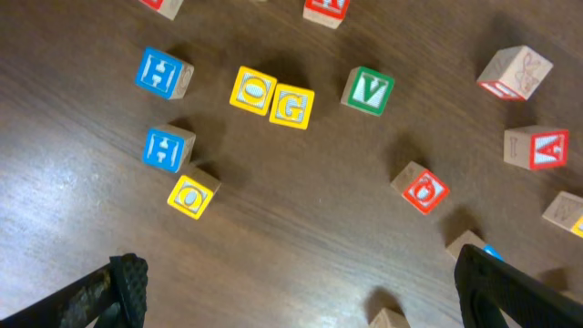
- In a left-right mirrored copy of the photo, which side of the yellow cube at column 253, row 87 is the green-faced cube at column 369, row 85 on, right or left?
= left
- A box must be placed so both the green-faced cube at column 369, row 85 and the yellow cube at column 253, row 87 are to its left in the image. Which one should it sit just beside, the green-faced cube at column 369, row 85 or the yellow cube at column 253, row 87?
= the green-faced cube
